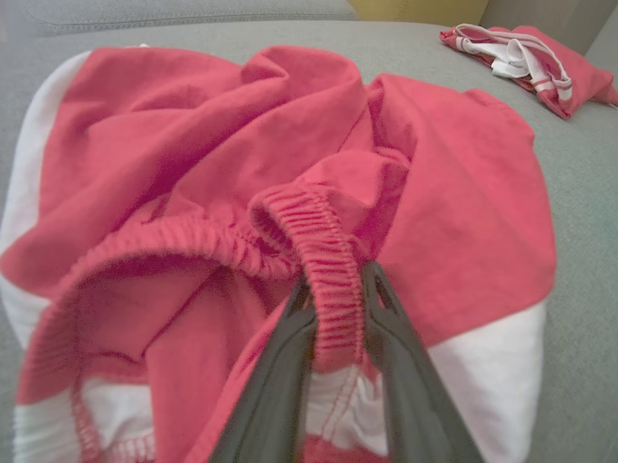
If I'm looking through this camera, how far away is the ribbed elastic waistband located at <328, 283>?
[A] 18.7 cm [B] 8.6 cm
[B]

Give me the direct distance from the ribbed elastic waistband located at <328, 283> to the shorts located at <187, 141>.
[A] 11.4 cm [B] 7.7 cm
[B]

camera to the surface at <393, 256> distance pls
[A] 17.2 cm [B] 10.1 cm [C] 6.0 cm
[B]

